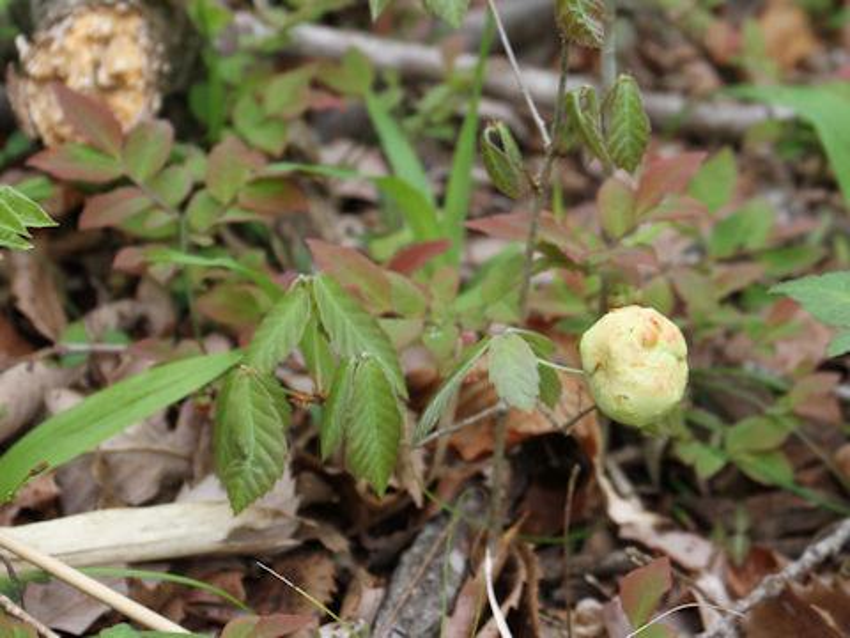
The dead brown leaf at x=38, y=293 lies at a distance from the reddish leaf at x=77, y=163 of about 0.065 m.
In this image, the depth of pixel x=726, y=493 is roughly 0.471 m.
The scene depth at the dead brown leaf at x=38, y=293 is 0.455 m.
Depth comparison of the yellow-green fruit and the reddish leaf at x=77, y=163: the farther is the reddish leaf.
The green leaf at x=250, y=435 lies at roughly 0.322 m from the camera.
Along the optical axis, pixel x=282, y=234 lies beyond the thin stem at x=544, y=179 by 0.146 m.
